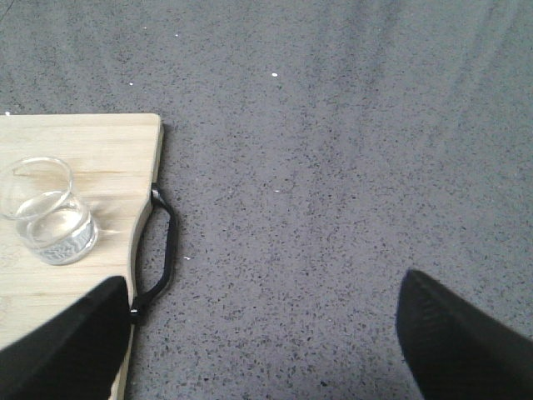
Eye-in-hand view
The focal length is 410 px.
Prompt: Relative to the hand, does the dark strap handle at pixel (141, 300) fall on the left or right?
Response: left

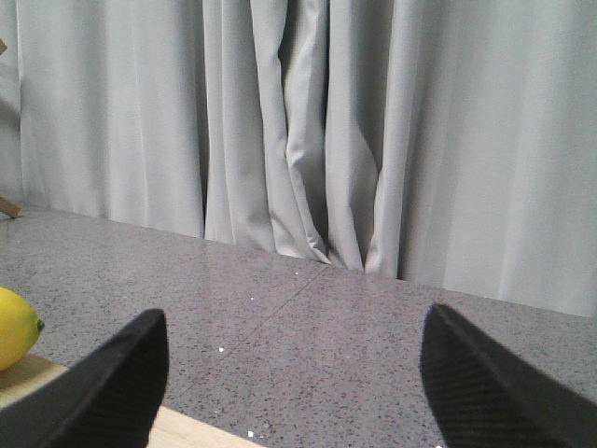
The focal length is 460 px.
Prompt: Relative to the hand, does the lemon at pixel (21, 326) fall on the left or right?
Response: left

